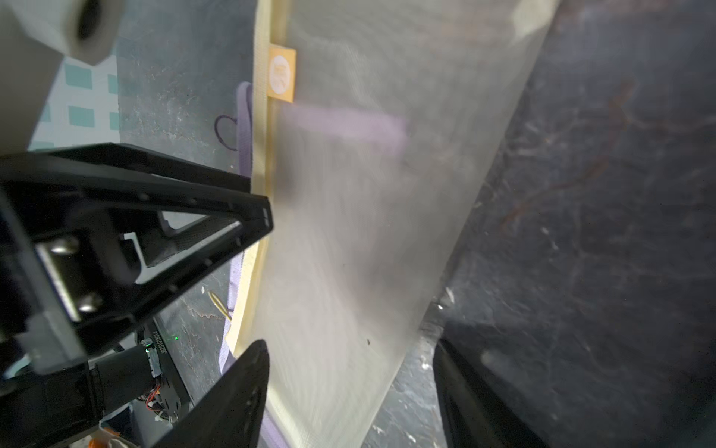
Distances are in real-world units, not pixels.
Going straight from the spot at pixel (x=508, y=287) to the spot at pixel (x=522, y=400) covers 3.5 centimeters.
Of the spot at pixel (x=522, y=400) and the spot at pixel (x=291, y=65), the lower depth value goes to the spot at pixel (x=522, y=400).
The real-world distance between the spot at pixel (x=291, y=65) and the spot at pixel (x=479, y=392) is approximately 15.4 centimeters.
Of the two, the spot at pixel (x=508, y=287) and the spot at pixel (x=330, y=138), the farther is the spot at pixel (x=330, y=138).
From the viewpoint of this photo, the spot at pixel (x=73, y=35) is 9.5 centimeters away.
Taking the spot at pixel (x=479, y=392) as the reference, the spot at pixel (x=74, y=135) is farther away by 36.7 centimeters.
